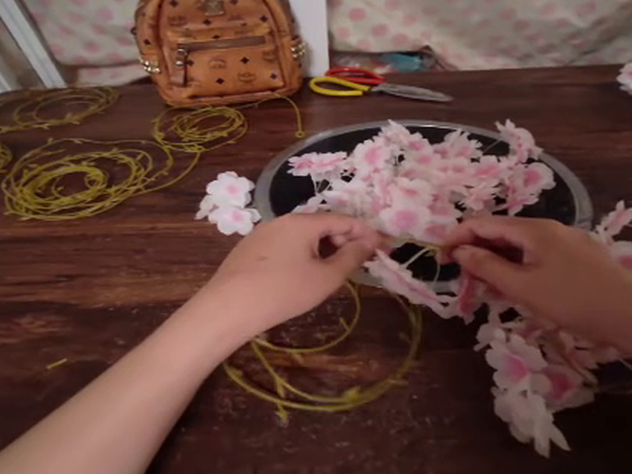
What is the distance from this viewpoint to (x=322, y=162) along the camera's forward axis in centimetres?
43.3

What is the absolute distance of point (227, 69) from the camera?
54.3cm

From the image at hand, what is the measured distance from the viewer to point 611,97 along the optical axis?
579 millimetres

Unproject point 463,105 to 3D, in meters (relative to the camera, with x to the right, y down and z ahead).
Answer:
(0.189, -0.228, 0.579)

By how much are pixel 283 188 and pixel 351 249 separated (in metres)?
0.19

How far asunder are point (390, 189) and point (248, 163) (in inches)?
7.39

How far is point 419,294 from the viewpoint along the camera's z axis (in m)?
0.30

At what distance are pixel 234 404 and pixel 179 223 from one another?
0.701 ft

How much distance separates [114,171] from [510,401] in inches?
17.85

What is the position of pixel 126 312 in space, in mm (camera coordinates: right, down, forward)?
(-144, 73, 363)

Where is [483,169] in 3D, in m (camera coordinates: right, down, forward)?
(0.142, -0.078, 0.389)

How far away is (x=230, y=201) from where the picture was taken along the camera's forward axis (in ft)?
1.32

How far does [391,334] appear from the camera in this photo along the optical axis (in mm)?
337

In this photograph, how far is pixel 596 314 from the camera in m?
0.23

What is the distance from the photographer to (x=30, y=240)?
16.72 inches

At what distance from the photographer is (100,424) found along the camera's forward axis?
226 mm
